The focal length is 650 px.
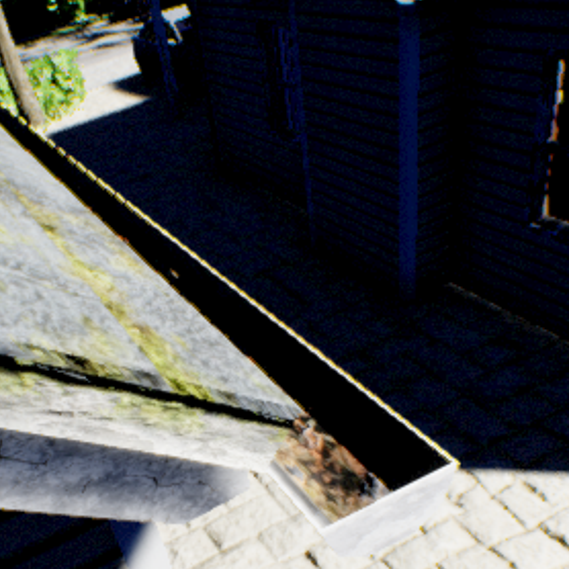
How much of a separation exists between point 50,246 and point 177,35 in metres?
17.8

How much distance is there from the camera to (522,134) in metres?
6.80

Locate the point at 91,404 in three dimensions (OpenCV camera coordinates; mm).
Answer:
(-288, 178, 930)

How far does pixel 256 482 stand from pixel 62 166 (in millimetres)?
3515

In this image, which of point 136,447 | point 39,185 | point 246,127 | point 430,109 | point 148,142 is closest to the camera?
point 136,447

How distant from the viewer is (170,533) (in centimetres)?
524

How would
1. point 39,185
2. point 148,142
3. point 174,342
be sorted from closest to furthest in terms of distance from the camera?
point 174,342 → point 39,185 → point 148,142

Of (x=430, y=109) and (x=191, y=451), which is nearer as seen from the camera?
(x=191, y=451)

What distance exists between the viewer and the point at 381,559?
4.84 metres

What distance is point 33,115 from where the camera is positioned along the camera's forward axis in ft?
59.8

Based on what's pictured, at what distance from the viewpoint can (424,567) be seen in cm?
475

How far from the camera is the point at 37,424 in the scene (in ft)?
2.93

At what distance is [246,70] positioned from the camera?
11.0m

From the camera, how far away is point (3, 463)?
0.98 meters

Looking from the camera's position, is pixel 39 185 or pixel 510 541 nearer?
pixel 39 185

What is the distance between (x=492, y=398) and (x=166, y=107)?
13.5 metres

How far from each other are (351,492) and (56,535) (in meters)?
0.95

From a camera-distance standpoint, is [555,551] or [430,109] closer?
[555,551]

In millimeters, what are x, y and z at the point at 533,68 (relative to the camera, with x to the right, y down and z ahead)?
(2035, -1715, 6519)

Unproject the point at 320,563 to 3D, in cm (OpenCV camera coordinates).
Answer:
(28, 217, 485)

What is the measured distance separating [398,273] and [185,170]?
6.49m

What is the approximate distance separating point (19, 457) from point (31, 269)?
37 centimetres

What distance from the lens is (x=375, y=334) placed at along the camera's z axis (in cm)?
754
